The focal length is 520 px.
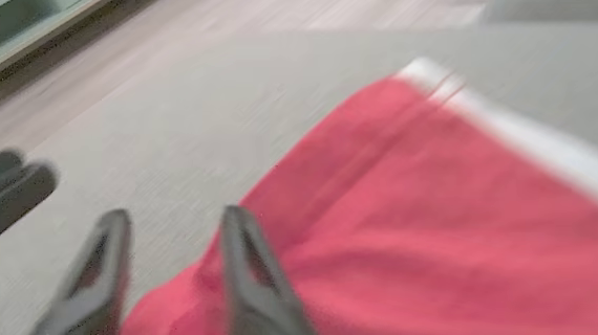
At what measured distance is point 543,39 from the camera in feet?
1.126

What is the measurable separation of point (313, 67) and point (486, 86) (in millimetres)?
132

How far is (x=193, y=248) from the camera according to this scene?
260 millimetres

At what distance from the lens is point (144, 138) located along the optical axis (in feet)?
1.285

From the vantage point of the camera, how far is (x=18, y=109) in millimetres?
1765

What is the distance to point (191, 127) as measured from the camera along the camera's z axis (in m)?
0.380

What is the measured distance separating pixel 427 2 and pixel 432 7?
2.00 inches

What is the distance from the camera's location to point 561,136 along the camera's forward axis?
9.95 inches

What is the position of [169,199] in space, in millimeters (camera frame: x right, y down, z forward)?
(-77, 19, 305)

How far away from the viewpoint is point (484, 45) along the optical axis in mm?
356

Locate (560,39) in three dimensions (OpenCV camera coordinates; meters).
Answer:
(0.146, -0.073, 0.339)

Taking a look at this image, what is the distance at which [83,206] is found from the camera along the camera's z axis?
33.4 centimetres

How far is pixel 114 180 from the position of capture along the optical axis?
0.349 meters

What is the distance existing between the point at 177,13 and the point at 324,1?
0.700 metres

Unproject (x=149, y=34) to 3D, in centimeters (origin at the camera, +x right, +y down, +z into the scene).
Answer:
(-57.2, -52.3, 195.2)
